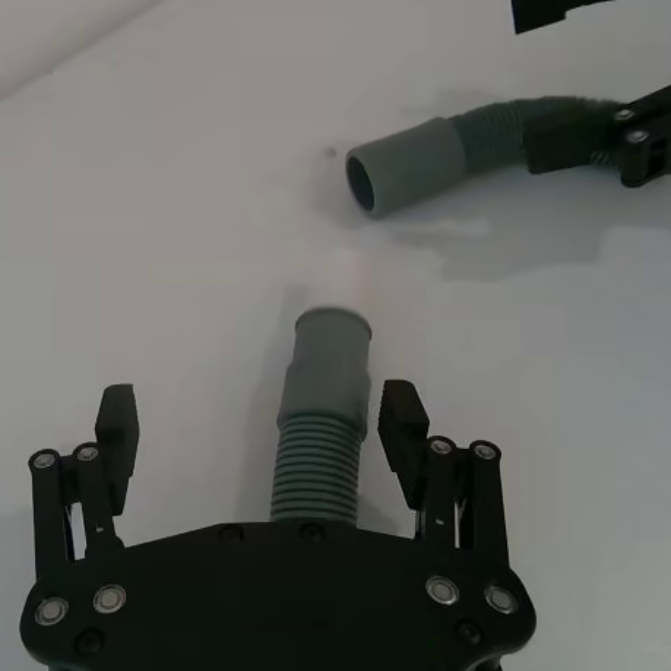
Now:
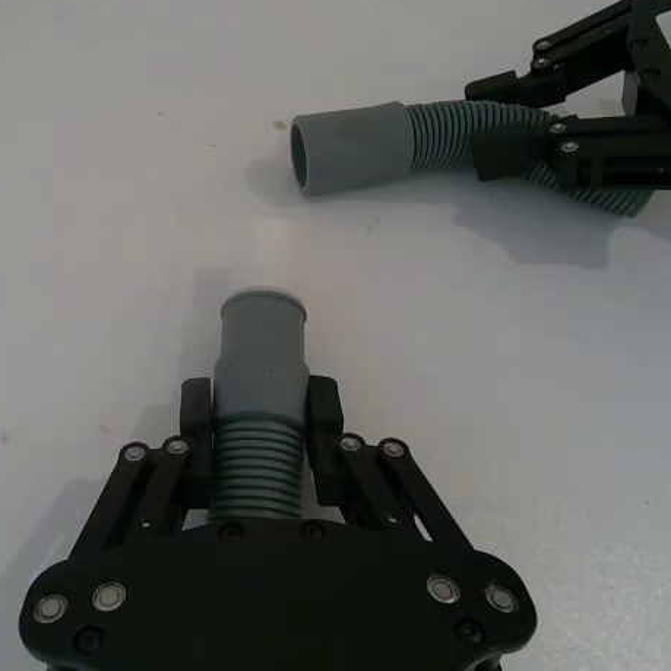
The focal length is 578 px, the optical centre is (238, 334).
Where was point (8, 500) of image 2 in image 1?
hidden
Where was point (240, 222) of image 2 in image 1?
[312, 245]
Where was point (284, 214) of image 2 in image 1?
[352, 235]
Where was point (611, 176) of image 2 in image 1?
moved
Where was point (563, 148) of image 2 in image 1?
moved
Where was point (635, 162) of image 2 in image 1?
moved
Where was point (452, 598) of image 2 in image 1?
on the gripper
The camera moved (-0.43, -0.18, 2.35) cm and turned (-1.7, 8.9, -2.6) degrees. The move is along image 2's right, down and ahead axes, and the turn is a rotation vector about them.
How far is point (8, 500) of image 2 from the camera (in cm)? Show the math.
Same point in image 1: hidden, so can't triangulate
Depth by eye ~ 12.0 cm
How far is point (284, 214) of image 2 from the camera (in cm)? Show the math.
Same point in image 1: (352, 235)
Lens distortion: small
Corrected for the turn = (352, 235) rotated by (1.7, -8.9, 2.6) degrees = (266, 222)
Parallax in x = 266 - 284 = -18 px
Pixels from centre = 266 - 238 = 28 px
Depth = (focal length * move right - pixels from centre * move ahead) / parallax = (578 * (-0.43) - 28 * 2.35) / (-18) = (-248.54 - 65.8) / (-18) = -314.34 / (-18) = 17.5 cm
